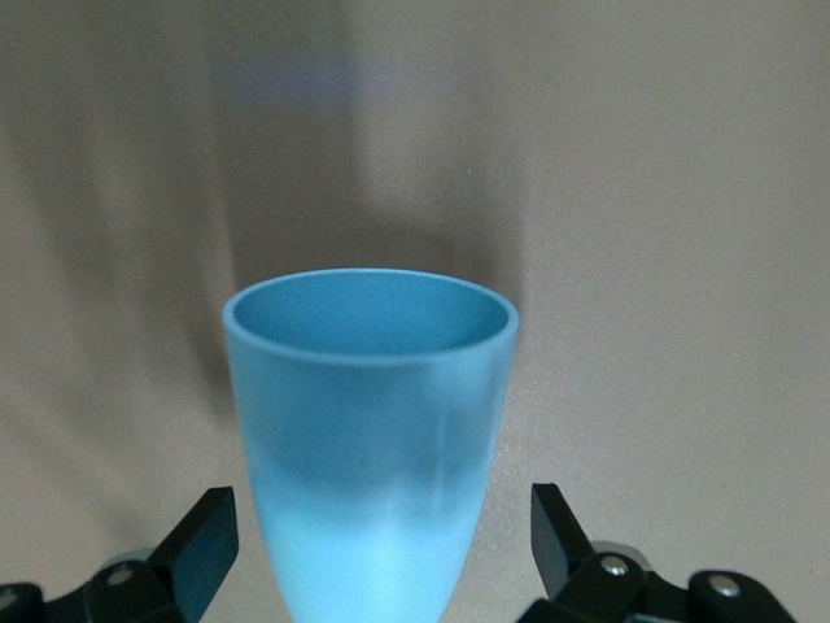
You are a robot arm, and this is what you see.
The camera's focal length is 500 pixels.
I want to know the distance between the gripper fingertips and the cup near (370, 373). 0.07 meters.
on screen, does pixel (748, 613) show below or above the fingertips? Below.
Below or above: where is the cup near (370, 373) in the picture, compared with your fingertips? Above.
